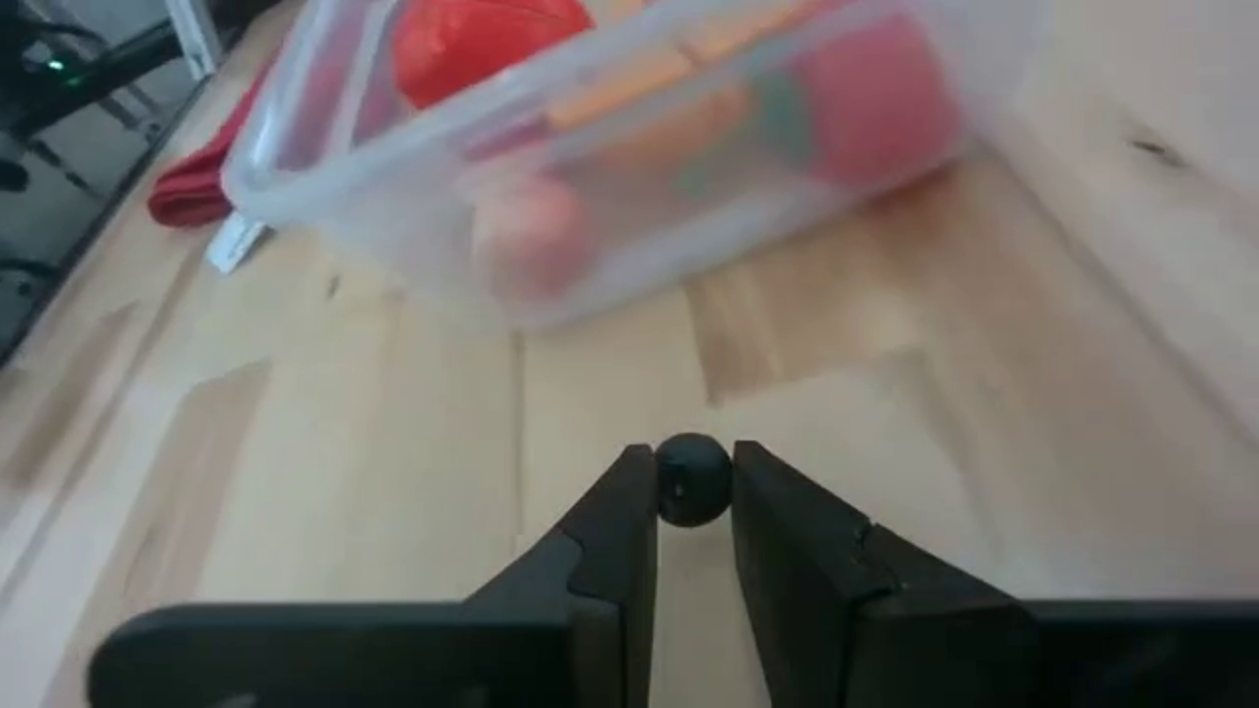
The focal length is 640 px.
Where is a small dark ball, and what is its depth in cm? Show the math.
Position in the image: (691, 474)
Opposite edges: (694, 433), (694, 526)
Size in the image = 526 - 433 = 93 px
Physical size ~ 1.5 cm
Distance = focal length * physical size / size in the image = 640 * 1.5 / 93 = 10.3 cm
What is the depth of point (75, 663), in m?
0.161
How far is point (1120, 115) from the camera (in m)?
0.140
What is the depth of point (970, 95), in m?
0.132
